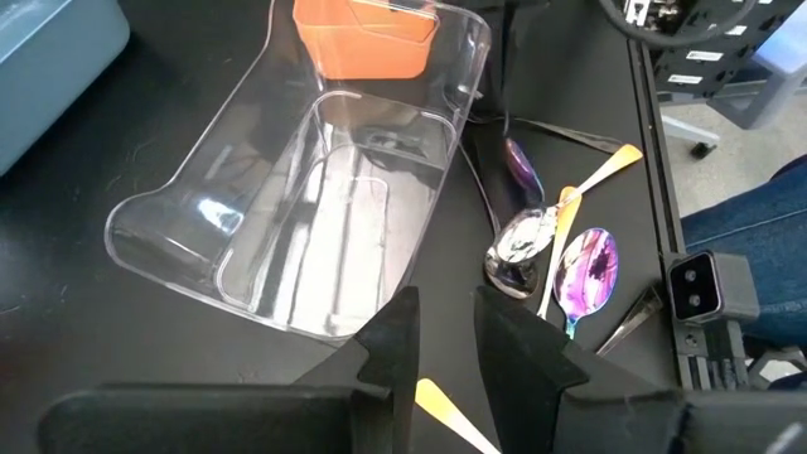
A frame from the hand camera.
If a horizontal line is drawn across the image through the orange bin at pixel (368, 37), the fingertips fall below it.
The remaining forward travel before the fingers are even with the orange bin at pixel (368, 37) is 311mm.
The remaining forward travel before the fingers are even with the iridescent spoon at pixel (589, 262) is 183mm.
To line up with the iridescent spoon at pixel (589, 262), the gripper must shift right.
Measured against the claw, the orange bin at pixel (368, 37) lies left.
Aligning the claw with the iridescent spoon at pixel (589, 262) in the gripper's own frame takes 126mm right and 72mm down.
